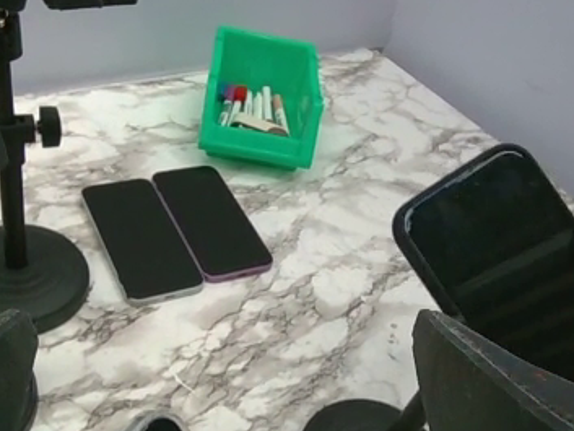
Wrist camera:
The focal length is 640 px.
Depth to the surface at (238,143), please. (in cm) Maybe 65.8 centimetres.
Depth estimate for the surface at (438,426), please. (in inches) I'd say 5.1 inches.
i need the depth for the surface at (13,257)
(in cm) Estimated at 47.5 centimetres.
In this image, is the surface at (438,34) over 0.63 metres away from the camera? Yes
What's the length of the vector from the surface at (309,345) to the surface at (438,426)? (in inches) ~15.7 inches
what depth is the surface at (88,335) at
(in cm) 47.8 centimetres from the camera.
